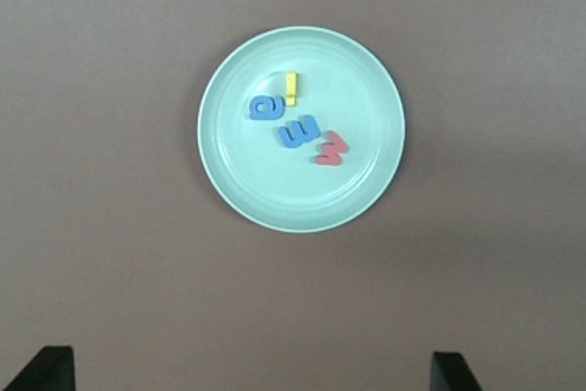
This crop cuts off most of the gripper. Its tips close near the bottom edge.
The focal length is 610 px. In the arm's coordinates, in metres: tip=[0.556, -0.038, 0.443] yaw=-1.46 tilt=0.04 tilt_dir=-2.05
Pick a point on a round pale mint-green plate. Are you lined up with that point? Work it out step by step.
Round pale mint-green plate: at (275, 184)
Spot straight below the gripper: (265, 166)
Gap right in the picture ≈ 0.009 m
Gap up in the picture ≈ -0.019 m
Picture right, in the arm's axes = (cos(yaw), sin(yaw)) = (cos(-1.46), sin(-1.46)) = (0.111, -0.994)
Picture up, in the arm's axes = (-sin(yaw), cos(yaw)) = (0.994, 0.111)
Move = gap right × picture right + gap up × picture up = 0.009 × (0.111, -0.994) + (-0.019) × (0.994, 0.111) = (-0.018, -0.011) m
Target = tip + move = (0.556, -0.038) + (-0.018, -0.011) = (0.538, -0.049) m
Distance to move = √((-0.018)² + (-0.011)²) = 0.021 m
Lined up (within 0.02 m)? 0.021 ≥ 0.02, so no
